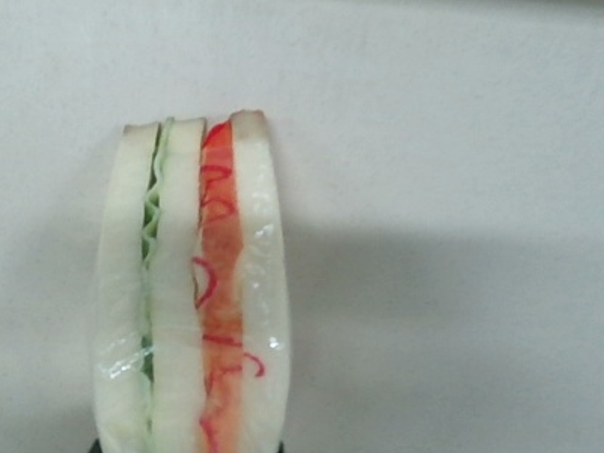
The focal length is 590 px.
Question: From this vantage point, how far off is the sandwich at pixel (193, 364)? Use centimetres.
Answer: roughly 13 cm

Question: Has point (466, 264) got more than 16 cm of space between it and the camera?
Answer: yes

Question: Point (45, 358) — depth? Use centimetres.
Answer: roughly 19 cm

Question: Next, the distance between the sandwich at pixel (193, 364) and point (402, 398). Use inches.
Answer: roughly 4 in

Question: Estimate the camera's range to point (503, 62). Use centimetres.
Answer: roughly 20 cm

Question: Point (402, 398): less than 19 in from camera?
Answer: yes

